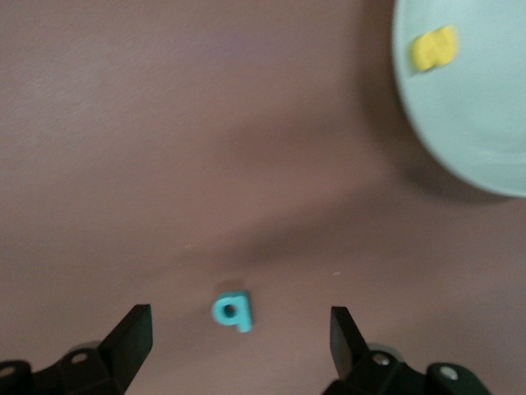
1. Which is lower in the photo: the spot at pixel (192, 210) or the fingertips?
In the photo, the fingertips appear lower than the spot at pixel (192, 210).
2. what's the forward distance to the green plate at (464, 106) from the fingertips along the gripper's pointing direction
In the pointing direction, the distance still to close between the jaws and the green plate at (464, 106) is 1.7 in.
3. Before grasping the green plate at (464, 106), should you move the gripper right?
Yep.
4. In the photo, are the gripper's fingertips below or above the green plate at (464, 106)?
In the photo, the gripper's fingertips are below the green plate at (464, 106).
